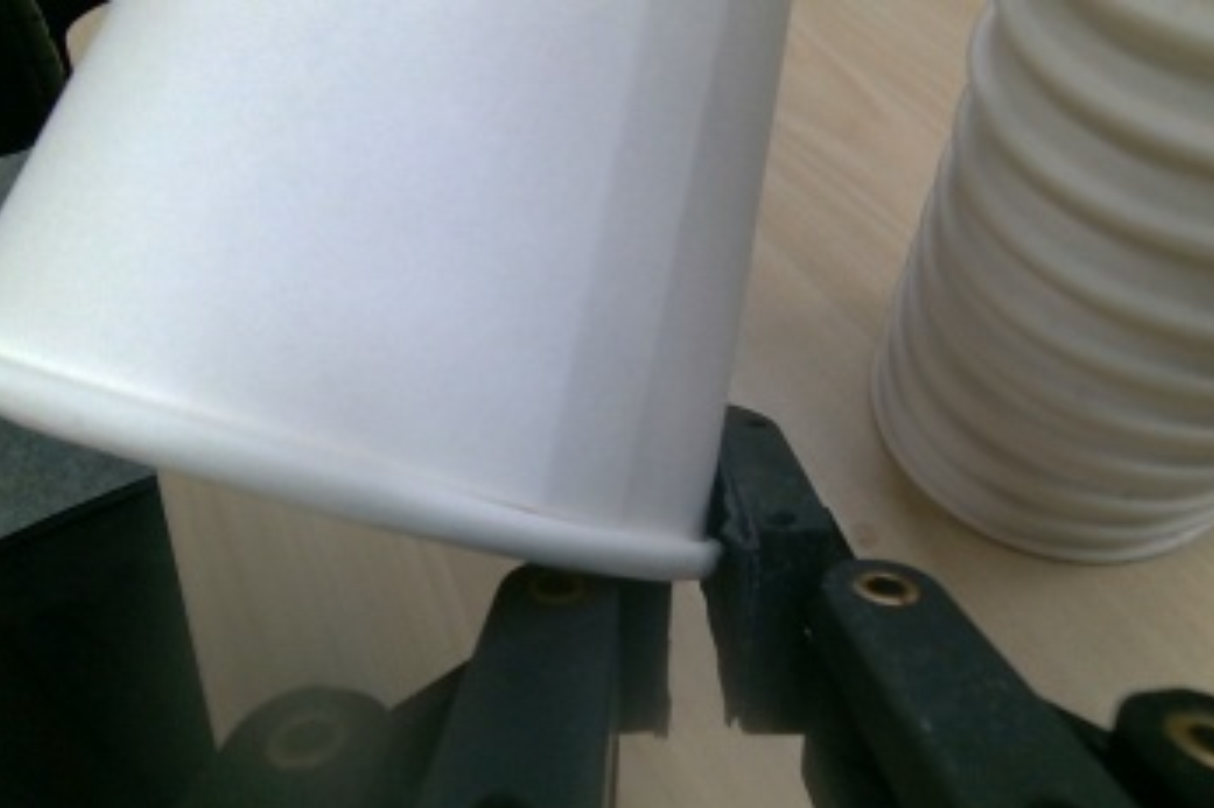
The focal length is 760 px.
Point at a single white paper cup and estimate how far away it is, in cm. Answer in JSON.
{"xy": [358, 264], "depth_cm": 6.5}
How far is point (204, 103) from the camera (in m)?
0.066
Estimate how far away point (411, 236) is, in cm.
6.6
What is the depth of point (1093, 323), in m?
0.122
